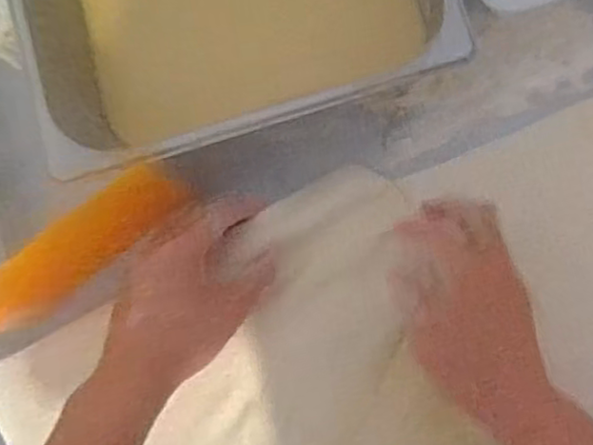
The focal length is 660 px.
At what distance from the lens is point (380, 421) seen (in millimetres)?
540

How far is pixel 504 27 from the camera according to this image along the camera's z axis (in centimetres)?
54.2

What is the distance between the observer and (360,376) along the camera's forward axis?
21.30 inches

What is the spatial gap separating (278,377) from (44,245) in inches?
7.70

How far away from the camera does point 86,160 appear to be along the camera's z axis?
0.52 meters

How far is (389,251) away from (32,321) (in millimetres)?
274

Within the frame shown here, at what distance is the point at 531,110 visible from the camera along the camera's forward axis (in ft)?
1.76

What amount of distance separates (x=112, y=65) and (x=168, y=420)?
29.9cm

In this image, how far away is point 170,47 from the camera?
60.8 cm

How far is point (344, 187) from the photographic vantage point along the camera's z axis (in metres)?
0.56

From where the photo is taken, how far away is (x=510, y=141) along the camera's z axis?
536 millimetres

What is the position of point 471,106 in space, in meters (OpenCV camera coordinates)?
(0.150, -0.099, 0.540)

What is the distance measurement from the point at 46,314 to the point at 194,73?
0.23m

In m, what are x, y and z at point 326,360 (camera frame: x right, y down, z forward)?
(0.028, 0.105, 0.541)

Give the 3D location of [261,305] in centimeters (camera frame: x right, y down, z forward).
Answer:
(-2.3, 6.1, 53.7)

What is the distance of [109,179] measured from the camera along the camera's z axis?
512 millimetres

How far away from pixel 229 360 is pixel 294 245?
0.10 m
